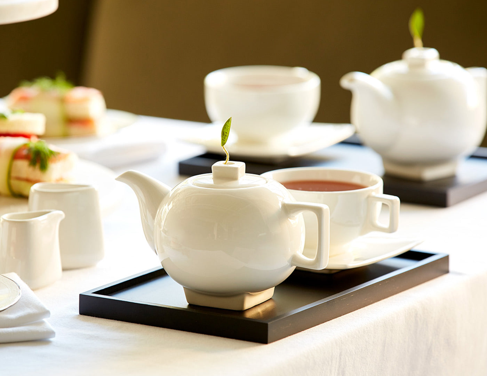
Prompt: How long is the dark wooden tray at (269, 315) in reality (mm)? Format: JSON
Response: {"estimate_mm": 302}

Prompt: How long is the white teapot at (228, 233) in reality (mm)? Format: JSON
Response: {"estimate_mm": 175}

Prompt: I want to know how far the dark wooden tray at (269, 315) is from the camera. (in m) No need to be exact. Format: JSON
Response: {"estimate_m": 0.84}

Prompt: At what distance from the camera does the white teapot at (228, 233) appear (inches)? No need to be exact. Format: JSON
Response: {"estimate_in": 32}

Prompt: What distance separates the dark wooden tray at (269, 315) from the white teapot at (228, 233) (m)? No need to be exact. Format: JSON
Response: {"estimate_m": 0.08}

